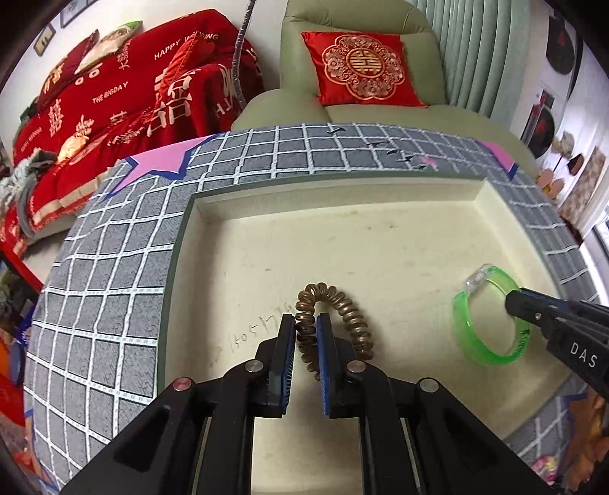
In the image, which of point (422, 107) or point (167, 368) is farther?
point (422, 107)

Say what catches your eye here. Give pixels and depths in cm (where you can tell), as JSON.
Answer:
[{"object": "green armchair", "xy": [381, 110], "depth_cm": 62.5}, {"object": "red-draped sofa", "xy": [126, 95]}, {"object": "cream tray", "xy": [213, 244], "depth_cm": 17.5}, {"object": "bronze coil bracelet", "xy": [335, 316]}, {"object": "red cushion", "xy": [364, 71], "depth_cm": 61.0}, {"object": "bangle", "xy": [491, 316]}]

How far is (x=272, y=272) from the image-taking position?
0.161 meters

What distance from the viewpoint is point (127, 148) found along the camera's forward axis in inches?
23.17

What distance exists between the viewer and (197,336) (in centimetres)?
13.1

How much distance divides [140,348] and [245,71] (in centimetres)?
122.2

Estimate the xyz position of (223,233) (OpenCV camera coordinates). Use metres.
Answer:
(-0.068, -0.022, 0.183)

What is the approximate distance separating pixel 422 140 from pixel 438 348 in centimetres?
30.2

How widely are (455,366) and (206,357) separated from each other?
0.156 metres

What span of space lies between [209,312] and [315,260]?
8.2 cm

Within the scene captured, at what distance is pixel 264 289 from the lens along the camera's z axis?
0.503 ft

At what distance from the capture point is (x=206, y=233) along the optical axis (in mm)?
177

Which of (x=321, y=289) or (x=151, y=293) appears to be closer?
(x=321, y=289)

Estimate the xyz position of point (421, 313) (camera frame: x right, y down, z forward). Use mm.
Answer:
(75, 35, 140)

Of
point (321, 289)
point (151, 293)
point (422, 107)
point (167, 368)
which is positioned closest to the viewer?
point (167, 368)

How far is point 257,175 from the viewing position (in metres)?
0.227

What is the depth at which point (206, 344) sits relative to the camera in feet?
0.428

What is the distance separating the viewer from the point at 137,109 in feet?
2.740
